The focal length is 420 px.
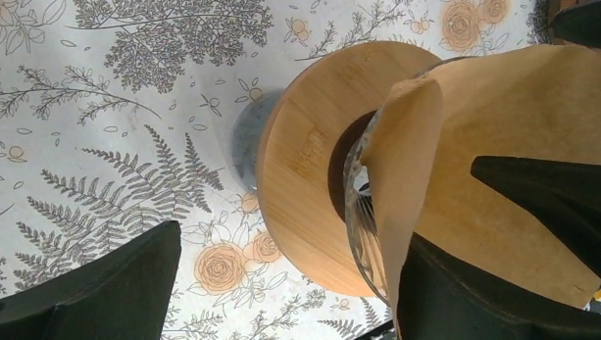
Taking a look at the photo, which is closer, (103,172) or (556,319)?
(556,319)

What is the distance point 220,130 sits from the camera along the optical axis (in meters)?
0.308

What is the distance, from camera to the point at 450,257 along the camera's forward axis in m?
0.108

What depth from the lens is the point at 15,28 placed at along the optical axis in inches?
9.95

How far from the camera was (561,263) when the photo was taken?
15.5 centimetres

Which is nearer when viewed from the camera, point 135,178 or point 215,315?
point 135,178

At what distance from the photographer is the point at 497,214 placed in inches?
6.35

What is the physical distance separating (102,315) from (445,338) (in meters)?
0.074

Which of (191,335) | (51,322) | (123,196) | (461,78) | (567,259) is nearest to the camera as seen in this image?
(51,322)

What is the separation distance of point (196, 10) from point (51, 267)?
201 millimetres

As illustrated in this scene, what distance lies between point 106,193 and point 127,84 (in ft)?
0.248

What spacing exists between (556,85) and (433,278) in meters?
0.085

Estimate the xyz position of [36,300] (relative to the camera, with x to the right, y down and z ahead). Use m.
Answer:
(-0.050, 0.025, 0.077)

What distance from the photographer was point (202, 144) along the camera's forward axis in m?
0.304

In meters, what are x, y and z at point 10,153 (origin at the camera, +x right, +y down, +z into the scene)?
(-0.184, -0.011, 0.260)

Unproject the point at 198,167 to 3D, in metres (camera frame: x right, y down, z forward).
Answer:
(-0.074, -0.002, 0.305)

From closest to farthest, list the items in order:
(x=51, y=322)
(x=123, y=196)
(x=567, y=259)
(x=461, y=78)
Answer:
(x=51, y=322) < (x=461, y=78) < (x=567, y=259) < (x=123, y=196)

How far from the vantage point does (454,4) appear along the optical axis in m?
0.368

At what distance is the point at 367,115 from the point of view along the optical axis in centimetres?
18.9

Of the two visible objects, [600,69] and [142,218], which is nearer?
[600,69]

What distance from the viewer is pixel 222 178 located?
0.313 m

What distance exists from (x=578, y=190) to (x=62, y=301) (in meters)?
0.138

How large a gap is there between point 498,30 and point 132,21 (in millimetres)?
314
